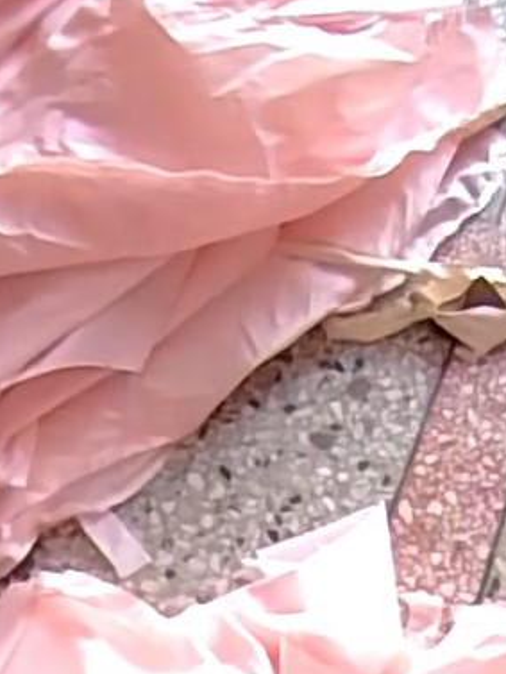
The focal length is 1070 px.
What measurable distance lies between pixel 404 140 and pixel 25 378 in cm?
31.9

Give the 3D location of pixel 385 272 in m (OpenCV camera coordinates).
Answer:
(0.093, -0.045, 0.751)

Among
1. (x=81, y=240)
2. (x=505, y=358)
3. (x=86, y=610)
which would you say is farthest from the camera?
(x=505, y=358)

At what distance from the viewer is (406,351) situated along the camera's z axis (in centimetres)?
74.4

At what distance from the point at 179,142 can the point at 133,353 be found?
0.131m

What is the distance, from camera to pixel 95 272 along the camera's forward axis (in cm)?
65.3

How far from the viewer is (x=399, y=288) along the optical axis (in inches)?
29.96

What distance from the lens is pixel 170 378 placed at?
0.695 metres

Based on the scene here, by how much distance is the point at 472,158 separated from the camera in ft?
2.714

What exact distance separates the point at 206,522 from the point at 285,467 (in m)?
0.063

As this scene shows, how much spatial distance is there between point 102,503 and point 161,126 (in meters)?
0.236

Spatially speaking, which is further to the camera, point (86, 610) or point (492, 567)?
point (492, 567)

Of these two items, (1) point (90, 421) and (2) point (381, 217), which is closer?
(1) point (90, 421)

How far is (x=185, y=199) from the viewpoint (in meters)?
0.661

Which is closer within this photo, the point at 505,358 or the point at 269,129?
the point at 269,129

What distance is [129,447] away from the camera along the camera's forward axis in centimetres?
69.2

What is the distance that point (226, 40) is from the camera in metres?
0.670

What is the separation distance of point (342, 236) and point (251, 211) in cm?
9.3

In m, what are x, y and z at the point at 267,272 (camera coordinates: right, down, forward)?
(0.010, -0.043, 0.724)

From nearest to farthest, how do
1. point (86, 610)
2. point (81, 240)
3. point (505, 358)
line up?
point (86, 610) < point (81, 240) < point (505, 358)

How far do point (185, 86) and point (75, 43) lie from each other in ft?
0.223

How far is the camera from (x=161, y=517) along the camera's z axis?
682 millimetres

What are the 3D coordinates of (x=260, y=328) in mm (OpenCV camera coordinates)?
(5, -6, 708)
